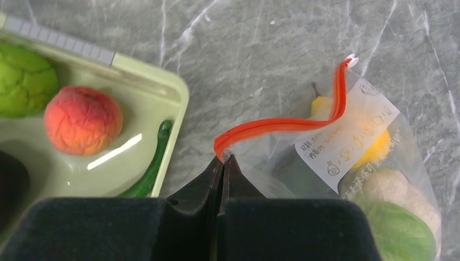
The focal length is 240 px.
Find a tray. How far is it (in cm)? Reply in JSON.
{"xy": [80, 176], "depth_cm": 25.4}
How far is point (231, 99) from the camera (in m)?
0.277
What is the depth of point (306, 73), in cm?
28.7
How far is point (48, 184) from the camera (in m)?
0.250
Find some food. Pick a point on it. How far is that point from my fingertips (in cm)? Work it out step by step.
Where the fingertips would meet: pixel (225, 159), depth: about 14.9 cm
Food: pixel (83, 116), depth: about 20.0 cm
Ahead = object depth - fingertip depth = 20.0 - 14.9 = 5.1 cm
Right of the fingertips: about -12.3 cm
Down from the fingertips: about -3.0 cm
Distance = sqrt(ahead^2 + right^2 + down^2) = sqrt(5.1^2 + (-12.3)^2 + (-3.0)^2) = 13.6 cm
